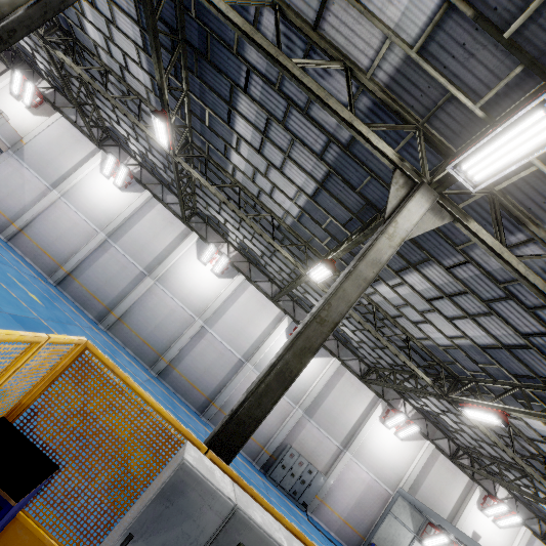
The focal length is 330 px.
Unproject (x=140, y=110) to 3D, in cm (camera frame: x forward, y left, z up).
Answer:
(1409, 572, 696)

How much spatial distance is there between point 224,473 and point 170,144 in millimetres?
11631

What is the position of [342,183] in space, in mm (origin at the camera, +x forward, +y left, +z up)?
(9834, -1998, 2578)

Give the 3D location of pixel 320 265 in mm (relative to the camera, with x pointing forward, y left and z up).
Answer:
(11286, -1565, 217)

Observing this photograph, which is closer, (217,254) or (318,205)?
(318,205)

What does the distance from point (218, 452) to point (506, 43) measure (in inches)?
284

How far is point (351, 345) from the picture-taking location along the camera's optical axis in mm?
20490

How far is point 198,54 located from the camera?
380 inches

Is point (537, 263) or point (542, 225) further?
point (537, 263)

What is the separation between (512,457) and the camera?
45.1 ft

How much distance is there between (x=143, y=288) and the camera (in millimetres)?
19368

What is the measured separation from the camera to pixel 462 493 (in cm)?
2069

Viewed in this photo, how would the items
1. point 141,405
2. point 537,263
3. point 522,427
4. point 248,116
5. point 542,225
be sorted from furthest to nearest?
point 522,427 > point 248,116 > point 537,263 > point 542,225 > point 141,405

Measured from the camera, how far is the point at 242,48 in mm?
8499

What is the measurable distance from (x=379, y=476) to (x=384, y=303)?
510 inches

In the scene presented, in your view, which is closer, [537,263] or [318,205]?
[537,263]

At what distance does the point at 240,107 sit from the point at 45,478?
10.3 m

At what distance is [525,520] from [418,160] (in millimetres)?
24260

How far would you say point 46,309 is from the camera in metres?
12.9

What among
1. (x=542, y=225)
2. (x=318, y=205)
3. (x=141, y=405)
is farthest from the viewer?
(x=318, y=205)

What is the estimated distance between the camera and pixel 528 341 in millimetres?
9577

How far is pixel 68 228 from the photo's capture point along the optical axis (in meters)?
19.5

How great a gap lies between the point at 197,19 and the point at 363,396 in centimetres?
2033
